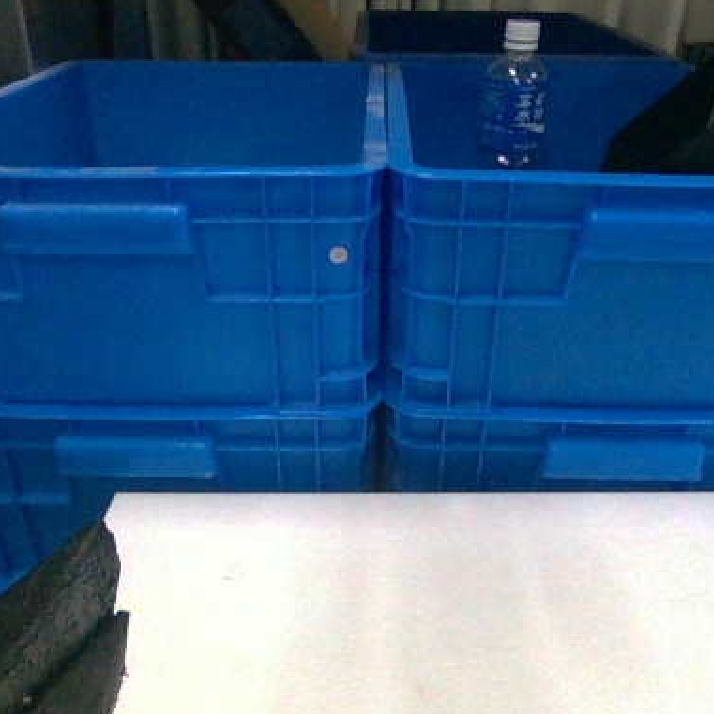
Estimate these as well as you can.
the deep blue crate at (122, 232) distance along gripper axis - 318 millimetres
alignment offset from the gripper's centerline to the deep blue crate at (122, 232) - left 140 millimetres, down 73 millimetres
